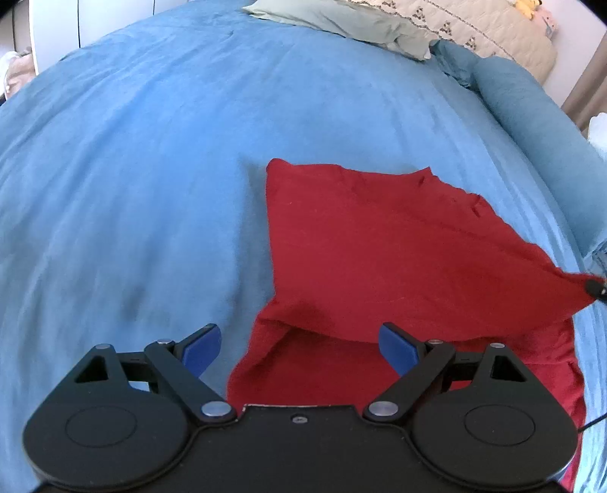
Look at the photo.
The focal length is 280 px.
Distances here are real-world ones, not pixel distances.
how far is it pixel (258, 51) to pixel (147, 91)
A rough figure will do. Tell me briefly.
Close to 11 inches.

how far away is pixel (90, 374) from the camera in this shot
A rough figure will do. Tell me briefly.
3 inches from the camera.

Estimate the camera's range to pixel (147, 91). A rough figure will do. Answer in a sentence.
It's roughly 11 inches from the lens.

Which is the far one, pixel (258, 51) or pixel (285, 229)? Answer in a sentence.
Pixel (258, 51) is more distant.

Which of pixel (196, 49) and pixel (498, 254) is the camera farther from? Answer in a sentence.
Pixel (196, 49) is further.

